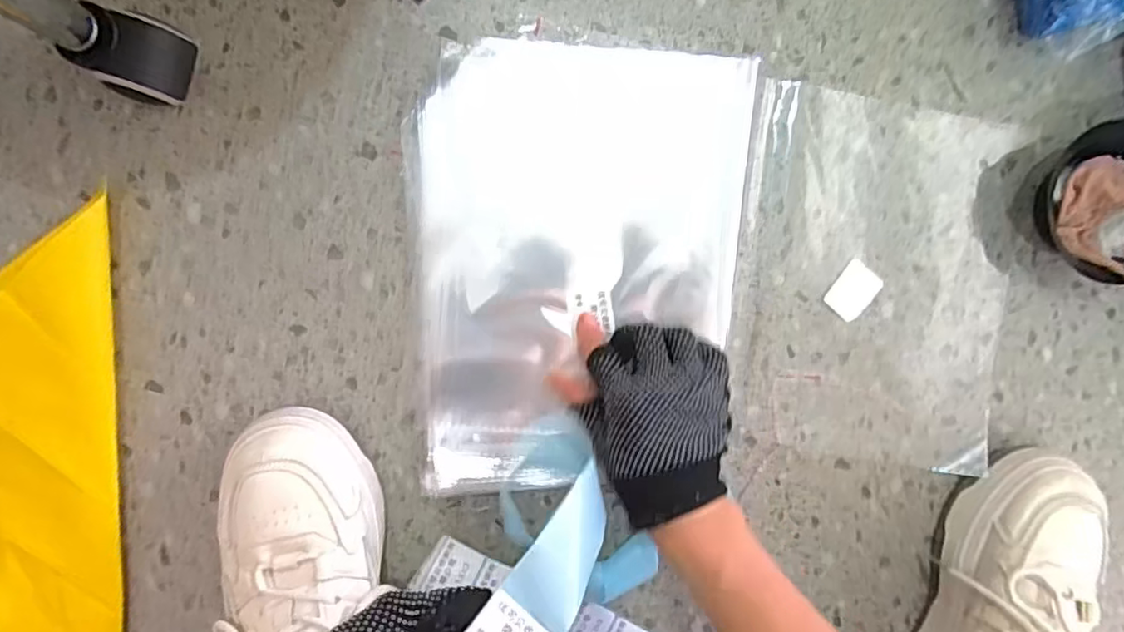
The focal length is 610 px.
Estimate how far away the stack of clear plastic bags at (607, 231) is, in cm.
41.4
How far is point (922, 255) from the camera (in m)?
0.44
